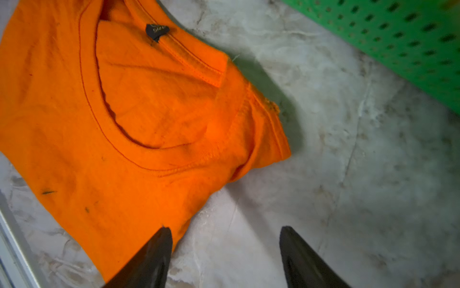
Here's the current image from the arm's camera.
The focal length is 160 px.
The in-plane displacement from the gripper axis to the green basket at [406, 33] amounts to 8.0 centimeters right and 9.7 centimeters up.
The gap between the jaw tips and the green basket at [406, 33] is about 12.7 centimeters.
